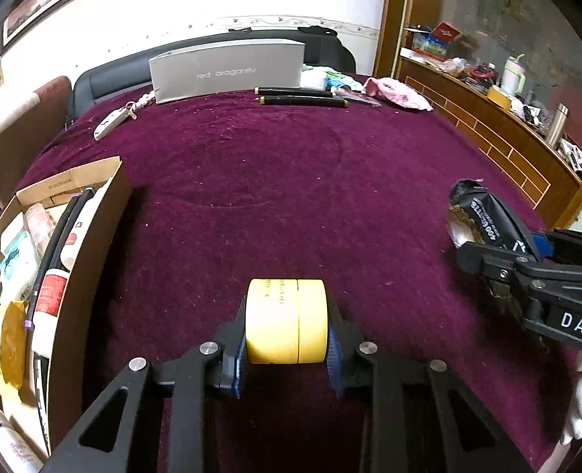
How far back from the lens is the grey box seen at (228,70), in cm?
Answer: 34 cm
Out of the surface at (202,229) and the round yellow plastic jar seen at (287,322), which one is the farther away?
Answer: the surface at (202,229)
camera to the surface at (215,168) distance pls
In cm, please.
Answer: 22 cm
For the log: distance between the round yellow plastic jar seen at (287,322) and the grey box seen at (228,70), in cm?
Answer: 43 cm
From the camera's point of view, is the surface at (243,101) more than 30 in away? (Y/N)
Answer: N
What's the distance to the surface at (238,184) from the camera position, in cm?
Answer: 20 cm
